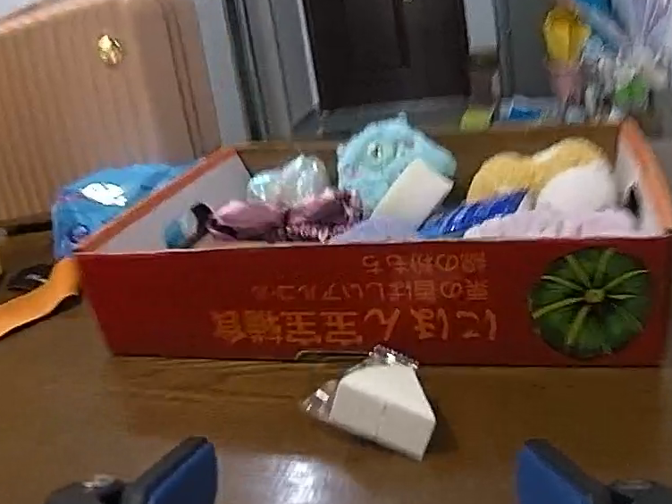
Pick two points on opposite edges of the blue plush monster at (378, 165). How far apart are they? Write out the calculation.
Actual size ≈ 7.7 cm
Edge pixels: (339, 183), (432, 141)
Size in pixels = √((432 − 339)² + (183 − 141)²) = 102 px
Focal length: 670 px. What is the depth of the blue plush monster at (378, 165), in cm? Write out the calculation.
Depth = focal length × actual size ÷ size in pixels = 670 × 7.7 ÷ 102 = 50.6 cm
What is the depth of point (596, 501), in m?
0.101
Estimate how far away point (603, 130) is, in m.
0.467
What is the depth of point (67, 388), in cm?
36.7
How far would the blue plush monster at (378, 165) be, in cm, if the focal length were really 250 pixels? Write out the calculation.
Depth = focal length × actual size ÷ size in pixels = 250 × 7.7 ÷ 102 = 18.9 cm
